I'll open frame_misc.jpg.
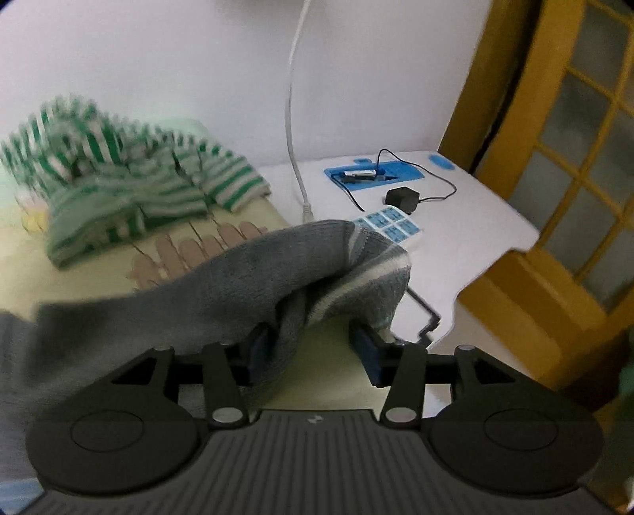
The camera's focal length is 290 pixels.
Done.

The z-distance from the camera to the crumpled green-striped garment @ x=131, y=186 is twenty-four centimetres.
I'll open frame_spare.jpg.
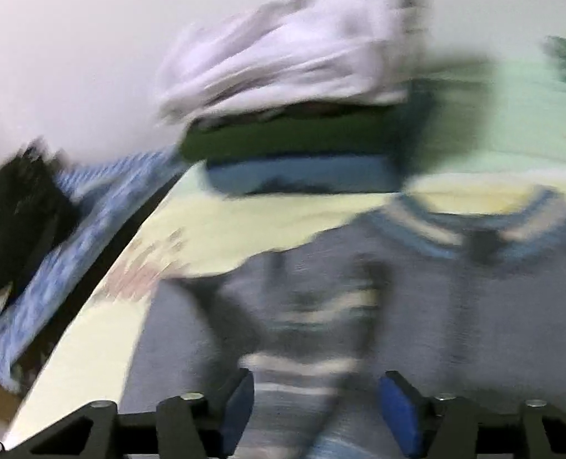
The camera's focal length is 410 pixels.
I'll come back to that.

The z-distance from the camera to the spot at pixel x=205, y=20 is fifty-six centimetres.
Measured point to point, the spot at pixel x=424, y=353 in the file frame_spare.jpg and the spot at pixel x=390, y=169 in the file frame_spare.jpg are sixteen centimetres apart.
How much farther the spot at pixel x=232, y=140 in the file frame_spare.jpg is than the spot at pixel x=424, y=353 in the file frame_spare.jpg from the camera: fifteen centimetres.
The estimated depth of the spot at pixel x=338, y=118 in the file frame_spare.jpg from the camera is twenty-nine centimetres.
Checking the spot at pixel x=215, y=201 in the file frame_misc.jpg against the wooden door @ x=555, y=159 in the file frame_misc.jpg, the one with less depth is the spot at pixel x=215, y=201 in the file frame_misc.jpg.
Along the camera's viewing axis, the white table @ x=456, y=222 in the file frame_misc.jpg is sixty-one centimetres out.
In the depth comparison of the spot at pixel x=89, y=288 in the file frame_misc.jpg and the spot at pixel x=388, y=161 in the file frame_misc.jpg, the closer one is the spot at pixel x=89, y=288 in the file frame_misc.jpg.
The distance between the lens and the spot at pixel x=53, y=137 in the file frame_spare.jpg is eighty-eight centimetres.
